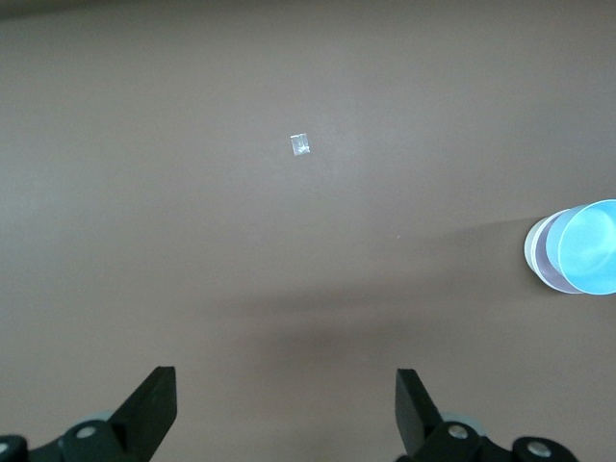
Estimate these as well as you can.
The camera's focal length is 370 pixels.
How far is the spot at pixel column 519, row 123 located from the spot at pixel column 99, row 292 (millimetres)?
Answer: 706
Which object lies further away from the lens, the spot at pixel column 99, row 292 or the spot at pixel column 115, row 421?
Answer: spot at pixel column 99, row 292
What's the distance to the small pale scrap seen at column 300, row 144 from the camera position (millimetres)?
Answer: 568
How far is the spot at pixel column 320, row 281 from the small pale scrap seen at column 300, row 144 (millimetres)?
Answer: 213
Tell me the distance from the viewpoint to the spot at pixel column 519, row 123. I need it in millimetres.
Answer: 547
